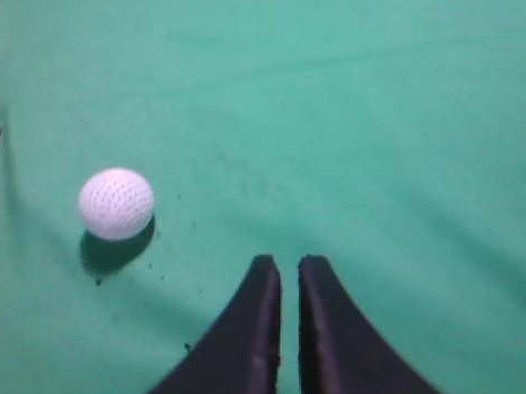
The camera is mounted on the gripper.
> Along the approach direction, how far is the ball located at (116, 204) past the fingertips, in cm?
14.8cm from the fingertips.
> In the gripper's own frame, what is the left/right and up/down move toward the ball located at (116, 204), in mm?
You'd move 85mm left and 77mm down.
